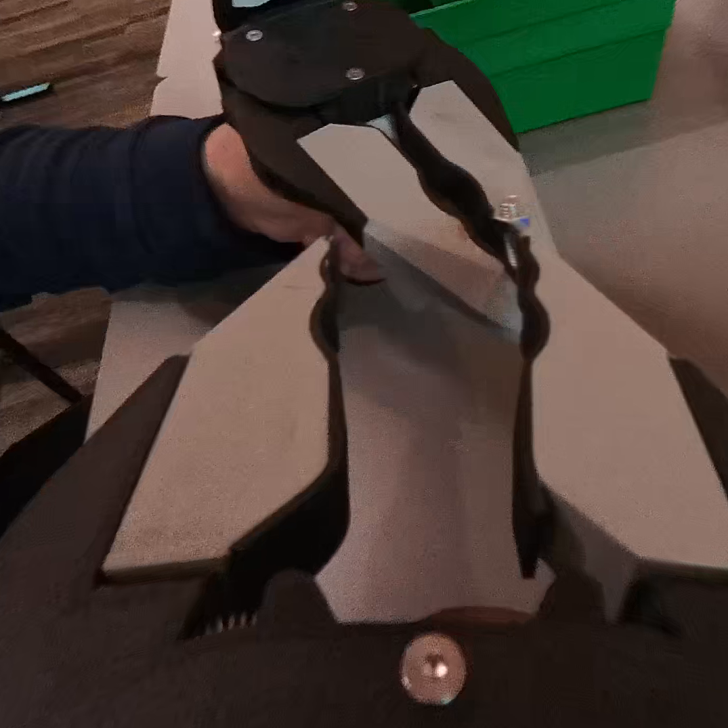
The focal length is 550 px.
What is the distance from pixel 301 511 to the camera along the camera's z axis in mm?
73

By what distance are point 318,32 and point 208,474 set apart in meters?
0.178

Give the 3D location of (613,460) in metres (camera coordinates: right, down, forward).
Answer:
(0.035, 0.013, 0.074)

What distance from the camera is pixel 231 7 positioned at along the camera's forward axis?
0.619ft

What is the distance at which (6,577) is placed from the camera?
0.229 ft

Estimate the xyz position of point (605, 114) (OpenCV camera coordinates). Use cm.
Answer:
(16.9, -17.4, 34.1)

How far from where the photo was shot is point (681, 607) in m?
0.058

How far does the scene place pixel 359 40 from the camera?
18.9cm

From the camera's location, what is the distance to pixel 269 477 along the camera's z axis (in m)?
0.077

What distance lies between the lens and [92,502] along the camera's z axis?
77 mm

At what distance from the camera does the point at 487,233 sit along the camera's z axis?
0.170 metres

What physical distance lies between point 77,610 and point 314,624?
0.083ft

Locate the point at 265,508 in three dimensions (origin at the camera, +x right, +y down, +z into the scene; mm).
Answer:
(-11, 17, 73)

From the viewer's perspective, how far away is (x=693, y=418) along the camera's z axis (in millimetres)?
78
